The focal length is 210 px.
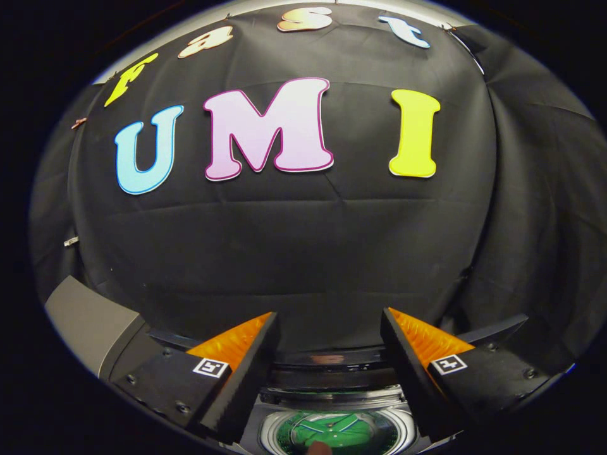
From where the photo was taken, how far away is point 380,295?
0.61 metres

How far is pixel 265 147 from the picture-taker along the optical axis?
49.1cm

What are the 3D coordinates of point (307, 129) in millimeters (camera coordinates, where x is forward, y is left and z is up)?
(474, -3, 285)

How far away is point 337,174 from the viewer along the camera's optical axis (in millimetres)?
507

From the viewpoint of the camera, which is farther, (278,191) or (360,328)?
(360,328)

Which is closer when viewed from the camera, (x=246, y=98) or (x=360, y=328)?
(x=246, y=98)

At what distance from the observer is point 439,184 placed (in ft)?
1.64

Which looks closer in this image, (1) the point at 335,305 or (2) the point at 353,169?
(2) the point at 353,169

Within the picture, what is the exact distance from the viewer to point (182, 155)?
0.50 meters

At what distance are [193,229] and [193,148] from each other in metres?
0.27

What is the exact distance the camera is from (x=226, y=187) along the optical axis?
1.722 feet

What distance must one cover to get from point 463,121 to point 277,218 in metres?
0.69

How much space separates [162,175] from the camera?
0.51 metres

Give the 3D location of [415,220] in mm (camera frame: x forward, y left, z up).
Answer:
(536, -322, 27)

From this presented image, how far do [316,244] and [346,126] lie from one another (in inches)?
14.82

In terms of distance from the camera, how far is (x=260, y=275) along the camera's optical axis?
600 mm

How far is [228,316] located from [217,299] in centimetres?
9.1
